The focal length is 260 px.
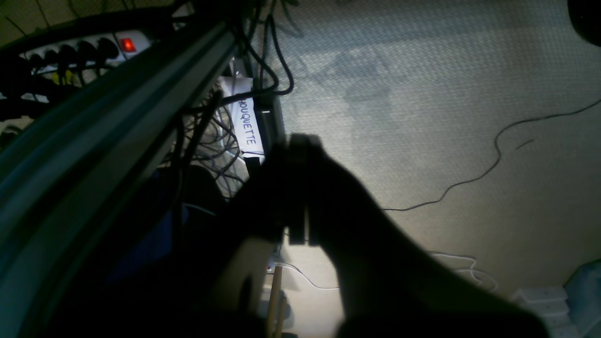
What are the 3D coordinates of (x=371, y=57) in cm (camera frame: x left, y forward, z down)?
(-14.7, 53.5, -23.5)

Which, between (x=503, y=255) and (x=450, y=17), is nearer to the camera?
(x=450, y=17)

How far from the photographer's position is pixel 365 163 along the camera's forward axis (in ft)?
2.279

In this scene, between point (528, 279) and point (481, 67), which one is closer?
point (481, 67)

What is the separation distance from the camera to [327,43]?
20.54 inches

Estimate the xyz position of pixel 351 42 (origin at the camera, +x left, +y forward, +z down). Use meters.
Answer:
(-0.102, 0.519, -0.259)

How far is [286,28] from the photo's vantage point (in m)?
0.506

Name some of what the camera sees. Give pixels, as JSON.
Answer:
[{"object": "metal frame beam", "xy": [95, 132]}]

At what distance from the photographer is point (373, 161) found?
0.692 m

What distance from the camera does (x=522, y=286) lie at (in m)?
1.050

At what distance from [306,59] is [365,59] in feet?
0.407

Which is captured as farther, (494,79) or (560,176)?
(560,176)

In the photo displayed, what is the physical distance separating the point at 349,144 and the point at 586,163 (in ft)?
2.134

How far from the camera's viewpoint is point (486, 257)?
0.935 m

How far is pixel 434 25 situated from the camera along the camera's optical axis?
49.8 centimetres

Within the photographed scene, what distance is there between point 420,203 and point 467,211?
155 mm

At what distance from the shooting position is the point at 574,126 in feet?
2.030

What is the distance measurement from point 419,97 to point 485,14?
184 millimetres
